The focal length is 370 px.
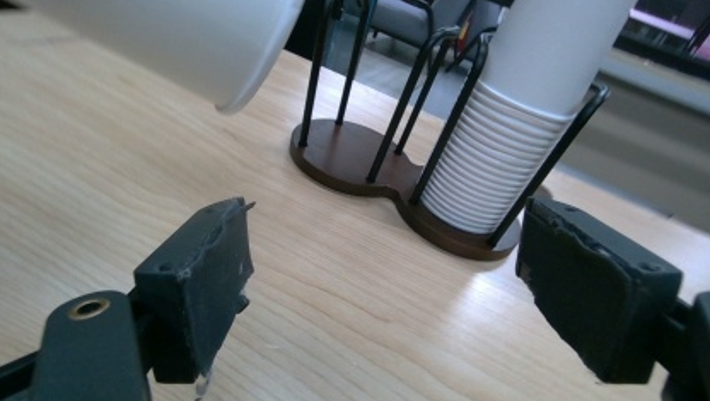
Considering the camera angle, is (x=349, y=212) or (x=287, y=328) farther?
(x=349, y=212)

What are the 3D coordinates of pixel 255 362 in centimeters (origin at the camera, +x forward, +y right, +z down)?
(16.6, -4.5, 7.3)

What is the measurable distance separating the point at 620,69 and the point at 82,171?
1.53 metres

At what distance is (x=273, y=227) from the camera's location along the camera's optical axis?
0.780 ft

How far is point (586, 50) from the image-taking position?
0.676 feet

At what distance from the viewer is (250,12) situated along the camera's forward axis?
0.10 metres

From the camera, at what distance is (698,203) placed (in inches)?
52.29

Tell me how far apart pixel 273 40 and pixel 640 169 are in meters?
1.64

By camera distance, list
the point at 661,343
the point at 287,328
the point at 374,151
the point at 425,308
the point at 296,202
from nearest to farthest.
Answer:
the point at 661,343, the point at 287,328, the point at 425,308, the point at 296,202, the point at 374,151

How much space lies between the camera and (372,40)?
3.55m

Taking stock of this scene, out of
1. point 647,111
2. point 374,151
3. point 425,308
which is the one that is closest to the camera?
point 425,308

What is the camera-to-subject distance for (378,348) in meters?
0.19

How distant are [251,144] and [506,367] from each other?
0.799ft

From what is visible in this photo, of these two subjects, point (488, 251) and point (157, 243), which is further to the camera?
point (488, 251)

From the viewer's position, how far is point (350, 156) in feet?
1.04

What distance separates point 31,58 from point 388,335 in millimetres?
378

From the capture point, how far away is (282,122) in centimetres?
35.5

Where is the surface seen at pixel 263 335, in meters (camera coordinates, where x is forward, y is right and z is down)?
(0.178, -0.044, 0.065)

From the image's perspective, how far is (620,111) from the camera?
1.30 metres

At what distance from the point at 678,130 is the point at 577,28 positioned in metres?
1.45

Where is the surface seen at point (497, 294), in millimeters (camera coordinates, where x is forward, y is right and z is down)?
(249, 95, 63)

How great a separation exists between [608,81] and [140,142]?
1.48 m
